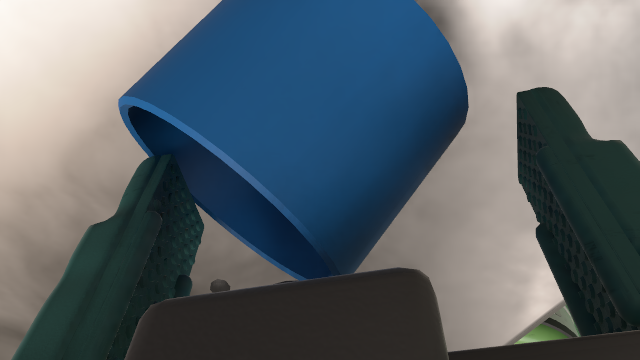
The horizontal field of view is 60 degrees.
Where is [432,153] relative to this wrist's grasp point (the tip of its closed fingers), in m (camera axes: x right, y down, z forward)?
(0.020, -0.002, -0.023)

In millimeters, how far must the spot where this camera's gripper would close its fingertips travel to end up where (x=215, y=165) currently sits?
43

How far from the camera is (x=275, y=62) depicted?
11.4 cm

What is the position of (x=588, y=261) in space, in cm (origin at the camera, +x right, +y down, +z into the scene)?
(5.2, 1.6, 10.7)

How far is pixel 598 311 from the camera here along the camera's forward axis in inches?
4.11

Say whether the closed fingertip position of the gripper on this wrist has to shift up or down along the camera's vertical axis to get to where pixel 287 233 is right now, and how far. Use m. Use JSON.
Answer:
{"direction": "down", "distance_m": 0.021}

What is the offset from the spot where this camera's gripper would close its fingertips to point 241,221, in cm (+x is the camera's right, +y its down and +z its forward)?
(-3.2, 1.7, 1.4)

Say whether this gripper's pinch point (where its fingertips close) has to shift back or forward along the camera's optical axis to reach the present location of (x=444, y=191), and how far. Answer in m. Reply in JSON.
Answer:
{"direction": "forward", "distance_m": 0.056}

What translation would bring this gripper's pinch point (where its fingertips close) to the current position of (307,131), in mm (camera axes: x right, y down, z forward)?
(-10, -5, -47)

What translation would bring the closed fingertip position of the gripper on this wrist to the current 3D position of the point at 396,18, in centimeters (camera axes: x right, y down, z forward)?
(0.9, -3.1, -3.7)

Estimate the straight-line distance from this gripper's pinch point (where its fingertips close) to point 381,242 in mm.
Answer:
80

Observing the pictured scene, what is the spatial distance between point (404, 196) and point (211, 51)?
0.056 metres

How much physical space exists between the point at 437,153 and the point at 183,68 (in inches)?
2.56

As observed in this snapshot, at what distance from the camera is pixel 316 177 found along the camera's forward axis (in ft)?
0.365

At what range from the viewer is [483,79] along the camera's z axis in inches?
7.37

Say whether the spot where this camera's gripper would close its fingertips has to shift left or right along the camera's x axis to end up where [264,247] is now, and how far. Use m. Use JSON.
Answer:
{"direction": "left", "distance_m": 0.025}

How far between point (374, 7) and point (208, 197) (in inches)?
3.19

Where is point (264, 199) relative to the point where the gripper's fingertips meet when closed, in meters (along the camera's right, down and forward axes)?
(-0.025, 0.011, 0.017)

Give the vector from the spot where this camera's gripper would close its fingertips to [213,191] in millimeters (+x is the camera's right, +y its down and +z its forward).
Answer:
(-41, 8, 14)

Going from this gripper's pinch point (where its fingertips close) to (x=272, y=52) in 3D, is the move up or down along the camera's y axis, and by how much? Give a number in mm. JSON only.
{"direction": "up", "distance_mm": 22}
